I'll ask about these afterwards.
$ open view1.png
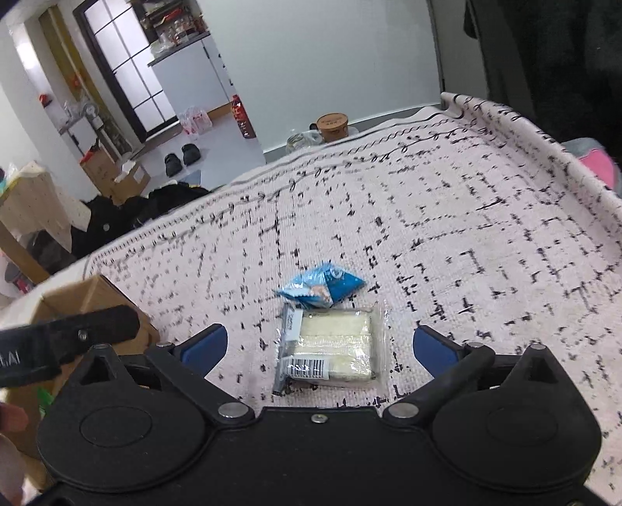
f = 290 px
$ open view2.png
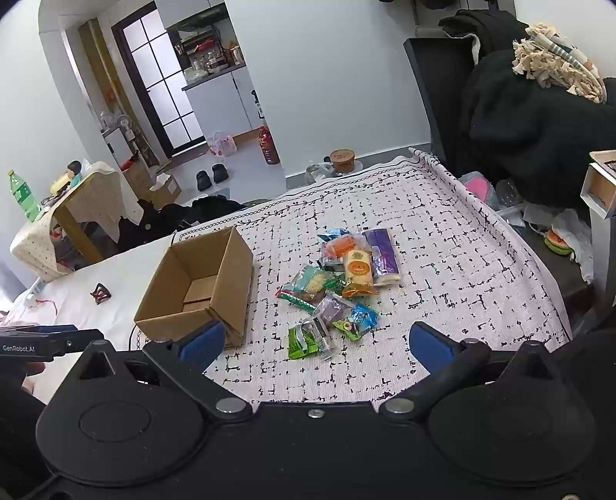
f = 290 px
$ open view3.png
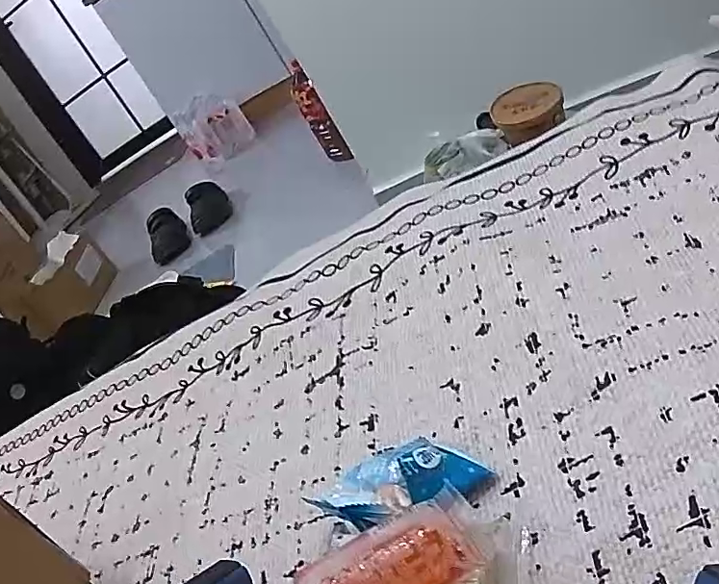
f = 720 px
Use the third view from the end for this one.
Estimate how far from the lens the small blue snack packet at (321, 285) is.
Approx. 211 millimetres.

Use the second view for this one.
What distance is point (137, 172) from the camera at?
Approx. 1866 millimetres.

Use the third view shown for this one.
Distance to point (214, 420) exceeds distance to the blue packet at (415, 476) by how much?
Approx. 159 millimetres.

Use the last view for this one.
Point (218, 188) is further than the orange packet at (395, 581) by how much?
Approx. 1861 millimetres.

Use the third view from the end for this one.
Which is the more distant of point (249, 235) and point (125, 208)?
Point (125, 208).

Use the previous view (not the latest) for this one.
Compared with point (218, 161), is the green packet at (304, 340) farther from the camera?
No.

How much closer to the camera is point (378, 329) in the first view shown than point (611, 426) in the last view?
43 millimetres.

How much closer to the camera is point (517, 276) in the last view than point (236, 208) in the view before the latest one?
1114 millimetres.

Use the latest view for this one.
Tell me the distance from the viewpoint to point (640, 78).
Approx. 1320 millimetres.

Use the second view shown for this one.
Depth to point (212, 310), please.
Approx. 371 millimetres.

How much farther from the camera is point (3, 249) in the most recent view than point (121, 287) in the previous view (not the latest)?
1347 millimetres.

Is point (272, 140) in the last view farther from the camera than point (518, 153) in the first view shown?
Yes.

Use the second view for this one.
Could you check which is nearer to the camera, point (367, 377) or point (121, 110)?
Point (367, 377).

